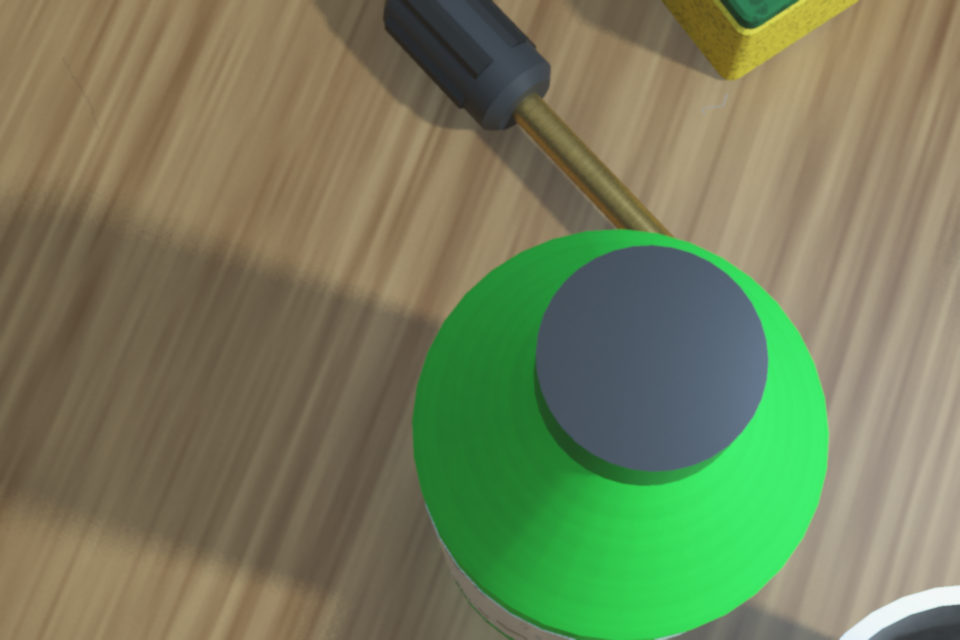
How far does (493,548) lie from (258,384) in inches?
5.77

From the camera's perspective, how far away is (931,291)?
0.362 meters

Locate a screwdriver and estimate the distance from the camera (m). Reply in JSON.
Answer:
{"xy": [506, 90], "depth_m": 0.352}

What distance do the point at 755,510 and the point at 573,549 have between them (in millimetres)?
28

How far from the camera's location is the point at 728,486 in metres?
0.210

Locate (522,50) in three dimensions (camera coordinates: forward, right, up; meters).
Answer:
(0.356, 0.010, 0.066)

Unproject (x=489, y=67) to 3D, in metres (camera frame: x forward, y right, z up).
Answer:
(0.353, 0.002, 0.061)

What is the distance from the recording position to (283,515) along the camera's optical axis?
0.350m

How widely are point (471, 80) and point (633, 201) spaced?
1.94 inches

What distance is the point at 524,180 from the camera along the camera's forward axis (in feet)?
1.216

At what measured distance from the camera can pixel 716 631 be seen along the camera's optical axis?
1.121ft

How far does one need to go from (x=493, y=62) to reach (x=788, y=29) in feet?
0.247

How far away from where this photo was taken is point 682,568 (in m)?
0.217

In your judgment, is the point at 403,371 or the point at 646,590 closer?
the point at 646,590

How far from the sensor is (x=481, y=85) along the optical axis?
0.354 m

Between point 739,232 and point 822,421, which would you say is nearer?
point 822,421

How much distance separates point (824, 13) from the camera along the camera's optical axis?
0.371 meters
